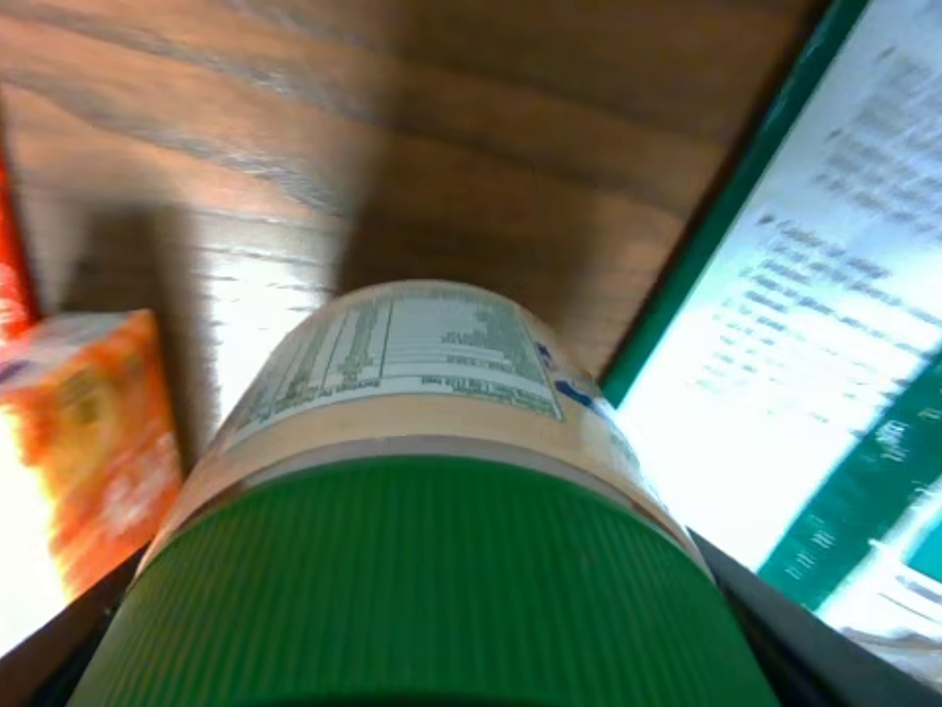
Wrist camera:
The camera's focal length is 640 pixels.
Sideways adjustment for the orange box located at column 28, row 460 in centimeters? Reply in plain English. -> For the orange box located at column 28, row 460: 6.2 centimeters left.
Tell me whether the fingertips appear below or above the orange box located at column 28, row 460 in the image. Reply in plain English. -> The fingertips appear below the orange box located at column 28, row 460 in the image.
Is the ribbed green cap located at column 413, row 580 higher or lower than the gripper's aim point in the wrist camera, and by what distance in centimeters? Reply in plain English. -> 3.1 centimeters up.
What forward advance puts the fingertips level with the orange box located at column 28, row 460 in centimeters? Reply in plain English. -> Around 1.7 centimeters forward.
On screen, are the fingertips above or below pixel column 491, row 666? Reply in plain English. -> In the image, the fingertips are above pixel column 491, row 666.
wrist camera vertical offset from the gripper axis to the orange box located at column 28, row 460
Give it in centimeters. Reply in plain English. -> Shift 1.0 centimeters up to line up.
